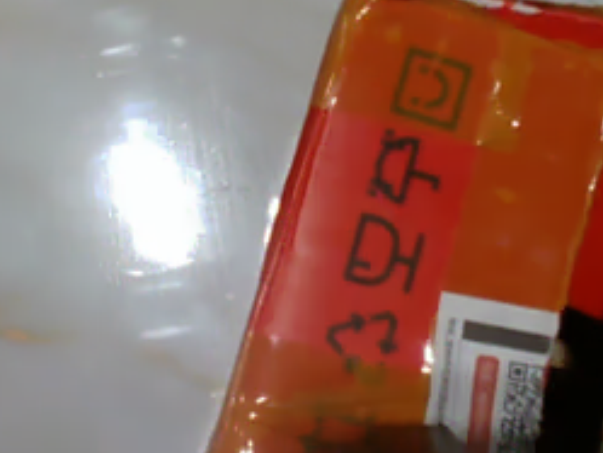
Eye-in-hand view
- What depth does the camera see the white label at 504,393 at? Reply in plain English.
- Relative to the camera, the white label at 504,393 sits at a depth of 224 millimeters.
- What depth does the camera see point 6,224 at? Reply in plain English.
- Relative to the camera, point 6,224 sits at a depth of 353 millimeters.
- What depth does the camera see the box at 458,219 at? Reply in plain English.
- Relative to the camera, the box at 458,219 sits at a depth of 228 millimeters.
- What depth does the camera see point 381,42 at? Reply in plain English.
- Relative to the camera, point 381,42 sits at a depth of 224 millimeters.
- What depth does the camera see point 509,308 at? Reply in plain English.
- Relative to the camera, point 509,308 sits at a depth of 227 millimeters.
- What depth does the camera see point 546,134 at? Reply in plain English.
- Relative to the camera, point 546,134 sits at a depth of 229 millimeters.
